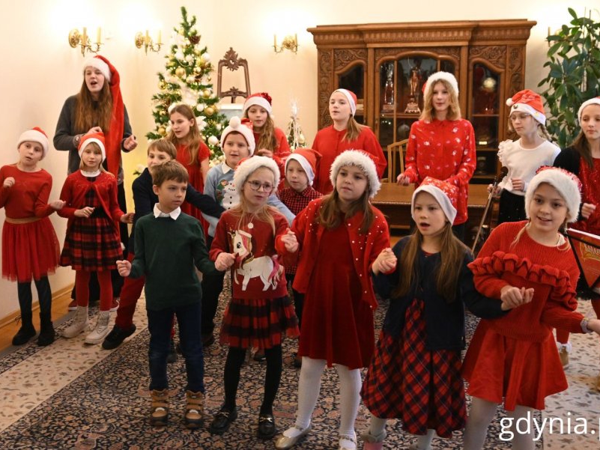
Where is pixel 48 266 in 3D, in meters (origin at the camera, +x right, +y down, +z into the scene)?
(-1.50, 0.25, 3.94)

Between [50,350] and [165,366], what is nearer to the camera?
[165,366]

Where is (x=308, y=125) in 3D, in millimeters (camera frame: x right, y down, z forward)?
(99, -1199, 7953)

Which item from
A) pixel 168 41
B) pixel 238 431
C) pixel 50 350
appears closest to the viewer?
pixel 238 431

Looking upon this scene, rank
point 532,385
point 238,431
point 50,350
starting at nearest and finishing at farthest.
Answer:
1. point 532,385
2. point 238,431
3. point 50,350

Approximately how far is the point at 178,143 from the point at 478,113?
13.7 ft

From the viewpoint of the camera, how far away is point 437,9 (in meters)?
7.48

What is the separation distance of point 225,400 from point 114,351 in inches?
43.8

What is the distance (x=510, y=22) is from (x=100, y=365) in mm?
5380

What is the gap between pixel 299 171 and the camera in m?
3.55

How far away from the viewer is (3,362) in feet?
12.0

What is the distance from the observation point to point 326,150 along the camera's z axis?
4.24m

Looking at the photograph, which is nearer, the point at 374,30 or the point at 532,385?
the point at 532,385

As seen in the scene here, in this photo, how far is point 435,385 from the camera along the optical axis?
2.31 metres

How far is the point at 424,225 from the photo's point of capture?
236 centimetres

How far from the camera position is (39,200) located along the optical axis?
3859 millimetres

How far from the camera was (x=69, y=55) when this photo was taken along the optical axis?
501 centimetres

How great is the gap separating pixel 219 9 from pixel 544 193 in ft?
21.2

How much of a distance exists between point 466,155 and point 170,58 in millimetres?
3282

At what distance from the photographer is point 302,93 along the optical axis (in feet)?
25.9

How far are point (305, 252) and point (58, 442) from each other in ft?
4.35

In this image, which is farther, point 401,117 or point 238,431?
point 401,117

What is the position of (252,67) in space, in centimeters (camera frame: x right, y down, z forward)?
(-57, -190, 794)
